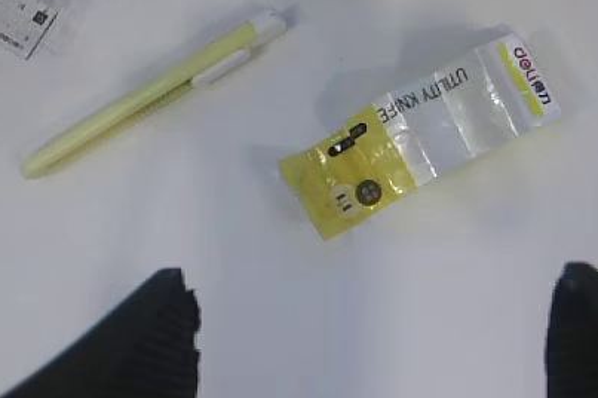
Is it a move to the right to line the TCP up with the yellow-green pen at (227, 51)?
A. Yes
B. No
B
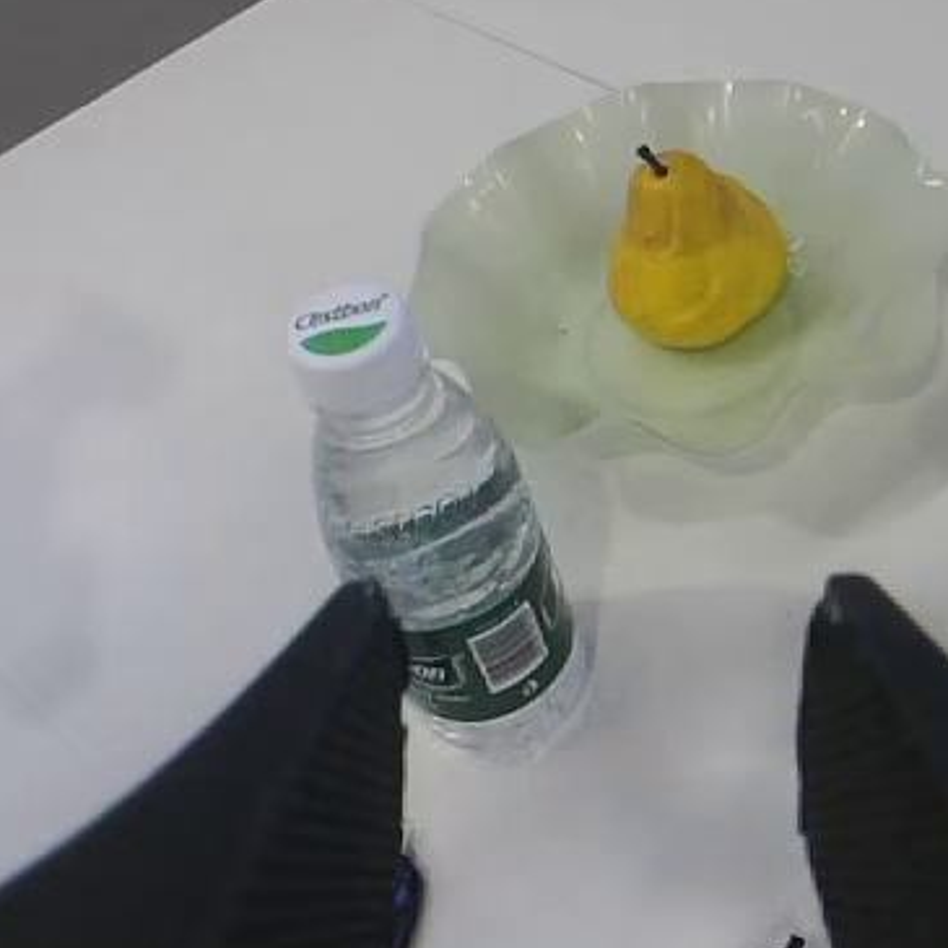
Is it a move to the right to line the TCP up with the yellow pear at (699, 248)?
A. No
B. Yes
B
